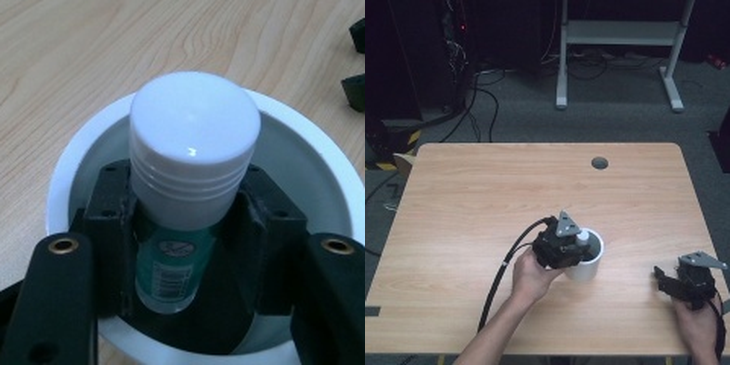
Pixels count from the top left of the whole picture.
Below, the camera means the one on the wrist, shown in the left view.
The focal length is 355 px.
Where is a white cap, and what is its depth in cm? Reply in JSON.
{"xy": [192, 147], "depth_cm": 6.6}
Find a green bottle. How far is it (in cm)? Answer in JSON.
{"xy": [173, 256], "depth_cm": 9.4}
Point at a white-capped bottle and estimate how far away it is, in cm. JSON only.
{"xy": [192, 176], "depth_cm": 6.8}
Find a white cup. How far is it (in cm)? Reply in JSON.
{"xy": [321, 147], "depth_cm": 10.5}
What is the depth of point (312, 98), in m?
0.24
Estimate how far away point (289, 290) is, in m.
0.08
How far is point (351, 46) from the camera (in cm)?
27.3
